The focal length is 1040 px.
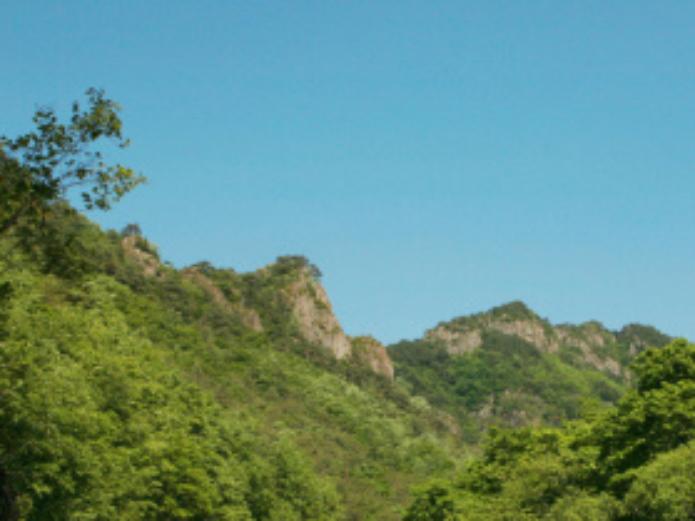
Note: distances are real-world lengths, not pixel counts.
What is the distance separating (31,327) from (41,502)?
672 centimetres

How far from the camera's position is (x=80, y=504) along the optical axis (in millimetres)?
33090

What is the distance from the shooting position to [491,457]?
1558 inches

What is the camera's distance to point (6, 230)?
17.8m

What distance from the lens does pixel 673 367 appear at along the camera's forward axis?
3089 cm

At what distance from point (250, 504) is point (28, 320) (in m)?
28.5

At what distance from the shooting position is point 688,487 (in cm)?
2147

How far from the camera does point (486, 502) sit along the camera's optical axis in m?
29.3

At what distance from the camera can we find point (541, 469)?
1059 inches

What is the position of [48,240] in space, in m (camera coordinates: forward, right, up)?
(16.99, -4.57, 0.27)

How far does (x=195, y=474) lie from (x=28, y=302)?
13172mm

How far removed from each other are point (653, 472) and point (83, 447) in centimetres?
1766

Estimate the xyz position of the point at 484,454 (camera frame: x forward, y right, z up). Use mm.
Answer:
(41470, 5553, -7892)

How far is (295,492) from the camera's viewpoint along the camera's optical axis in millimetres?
69364

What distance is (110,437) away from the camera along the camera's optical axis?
4284cm

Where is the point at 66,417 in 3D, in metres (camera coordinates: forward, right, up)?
(29.96, -7.71, -4.40)
